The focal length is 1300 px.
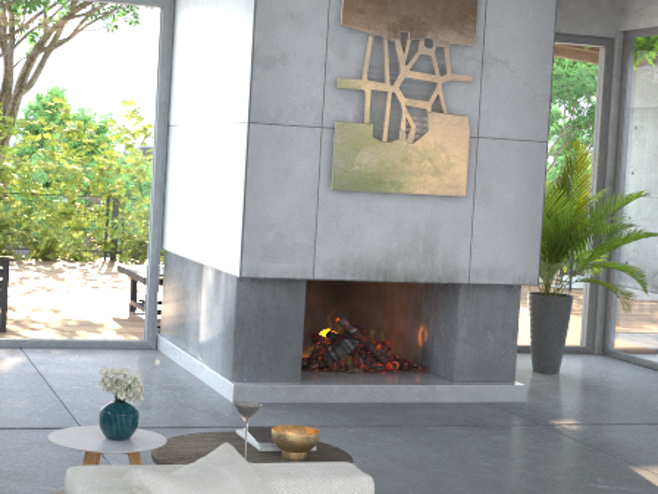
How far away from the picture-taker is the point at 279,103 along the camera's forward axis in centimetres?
793

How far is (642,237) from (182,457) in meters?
6.05

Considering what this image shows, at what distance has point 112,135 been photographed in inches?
383

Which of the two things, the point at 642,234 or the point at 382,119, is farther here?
the point at 642,234

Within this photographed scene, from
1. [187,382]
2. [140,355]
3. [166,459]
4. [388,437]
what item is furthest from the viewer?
[140,355]

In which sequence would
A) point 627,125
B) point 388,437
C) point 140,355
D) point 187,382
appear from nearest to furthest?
point 388,437
point 187,382
point 140,355
point 627,125

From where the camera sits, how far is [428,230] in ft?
27.3

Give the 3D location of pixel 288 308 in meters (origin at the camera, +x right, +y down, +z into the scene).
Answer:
(-0.26, 0.38, 8.19)

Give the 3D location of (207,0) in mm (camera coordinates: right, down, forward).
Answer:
(-833, -1690, 8872)

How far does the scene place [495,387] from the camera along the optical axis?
338 inches

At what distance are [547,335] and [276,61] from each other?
3327 mm

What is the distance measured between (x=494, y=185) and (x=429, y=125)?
0.61 m

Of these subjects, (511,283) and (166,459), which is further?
(511,283)

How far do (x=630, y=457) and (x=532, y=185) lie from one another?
6.91ft

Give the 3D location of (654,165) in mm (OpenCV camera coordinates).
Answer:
(2618, -661, 10655)

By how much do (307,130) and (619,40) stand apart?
13.6 ft

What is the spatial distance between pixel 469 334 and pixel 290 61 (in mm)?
2182

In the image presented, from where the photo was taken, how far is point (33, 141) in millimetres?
9540

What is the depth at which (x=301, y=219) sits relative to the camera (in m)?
8.04

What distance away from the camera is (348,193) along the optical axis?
8133 millimetres

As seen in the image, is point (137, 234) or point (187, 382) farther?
point (137, 234)

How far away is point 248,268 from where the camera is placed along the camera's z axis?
7.94 m

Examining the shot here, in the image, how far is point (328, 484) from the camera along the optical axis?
13.6ft
